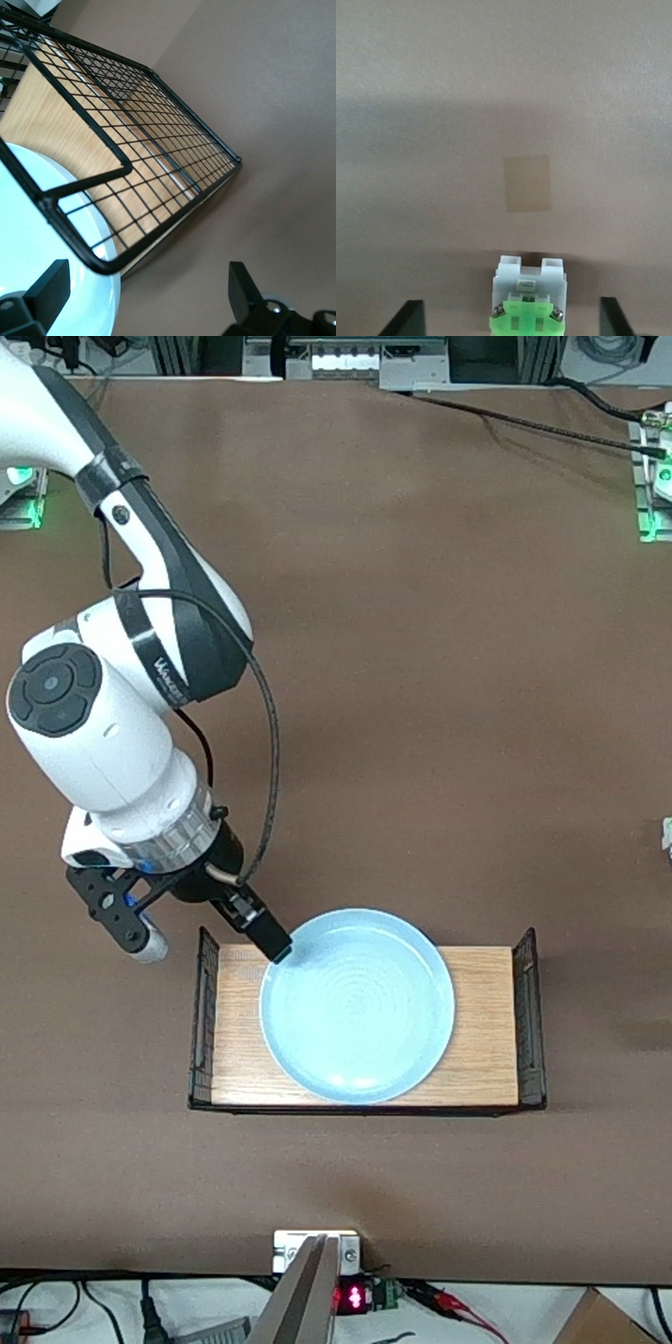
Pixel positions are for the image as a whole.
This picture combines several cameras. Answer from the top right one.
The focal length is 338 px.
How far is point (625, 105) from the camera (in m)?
0.164
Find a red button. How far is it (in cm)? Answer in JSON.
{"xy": [526, 326], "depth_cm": 16.2}
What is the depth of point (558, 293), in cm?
16.6
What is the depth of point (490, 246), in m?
0.181
